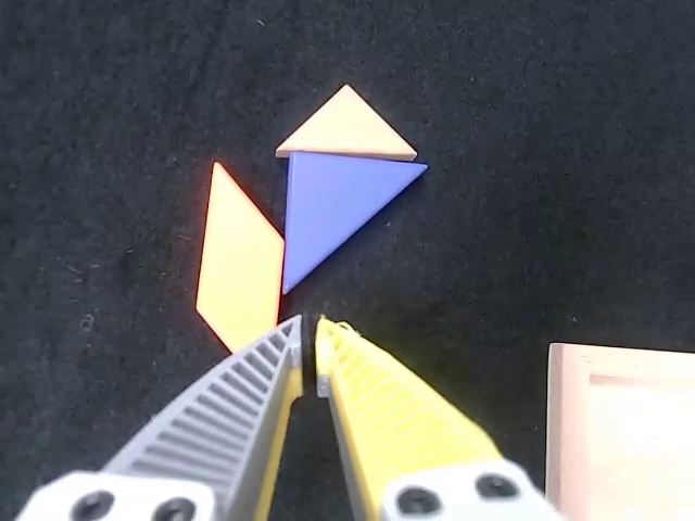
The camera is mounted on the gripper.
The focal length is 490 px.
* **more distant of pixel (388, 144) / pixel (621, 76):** Pixel (621, 76)
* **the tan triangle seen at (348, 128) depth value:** 16.9 centimeters
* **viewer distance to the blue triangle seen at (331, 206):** 16.4 centimeters
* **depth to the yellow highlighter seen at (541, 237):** Yellow highlighter not visible
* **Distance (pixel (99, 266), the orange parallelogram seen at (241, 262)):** 4.5 centimeters
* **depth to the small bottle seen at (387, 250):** Not in this picture
